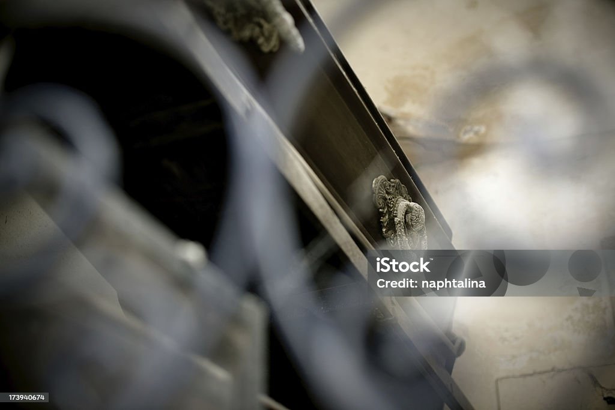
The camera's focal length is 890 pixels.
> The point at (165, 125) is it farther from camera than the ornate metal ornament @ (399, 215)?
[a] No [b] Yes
a
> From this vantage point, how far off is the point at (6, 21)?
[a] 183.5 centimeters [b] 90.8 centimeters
b
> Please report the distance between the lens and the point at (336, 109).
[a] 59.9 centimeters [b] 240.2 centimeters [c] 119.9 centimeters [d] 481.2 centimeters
c
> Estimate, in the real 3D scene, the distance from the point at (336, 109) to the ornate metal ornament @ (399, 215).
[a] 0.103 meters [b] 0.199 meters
b
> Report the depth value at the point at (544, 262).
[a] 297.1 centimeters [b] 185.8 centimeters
b
